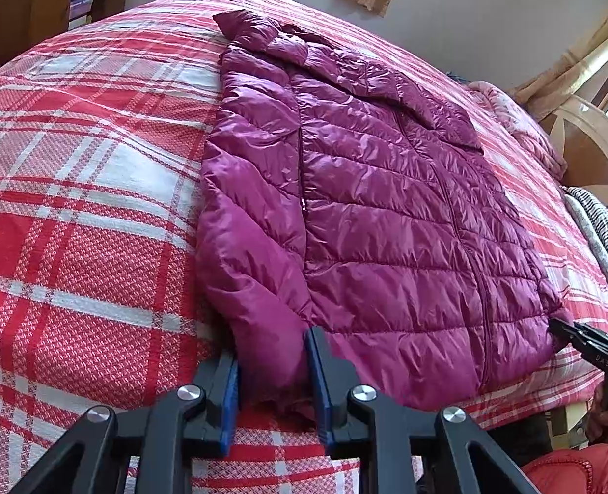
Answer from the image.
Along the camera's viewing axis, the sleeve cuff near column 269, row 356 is 0.101 m out.
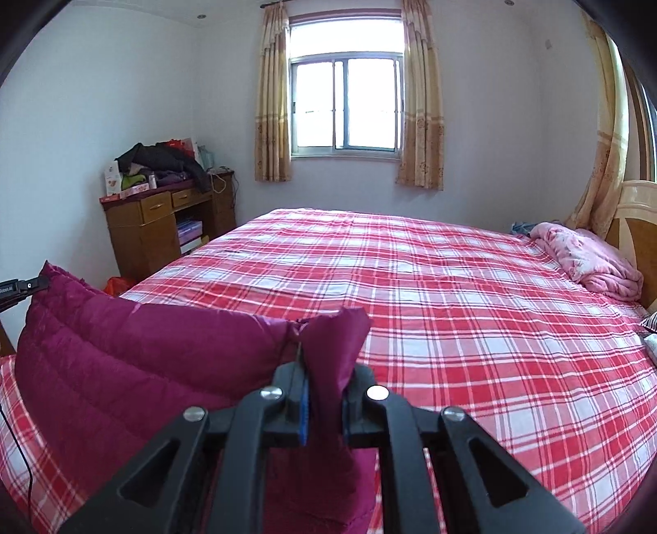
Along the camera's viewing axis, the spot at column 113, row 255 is 1.480 m out.
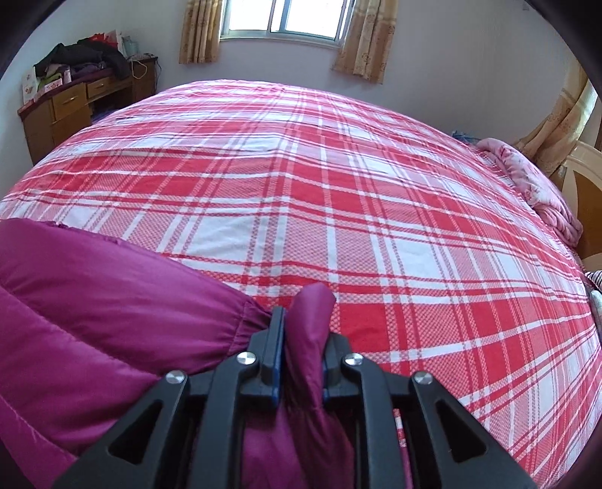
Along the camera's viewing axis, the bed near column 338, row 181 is 0.261 m out.
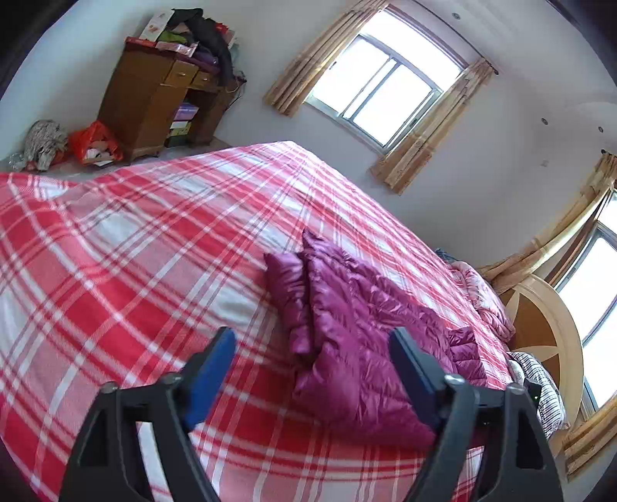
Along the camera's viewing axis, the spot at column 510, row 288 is 1.381 m out.
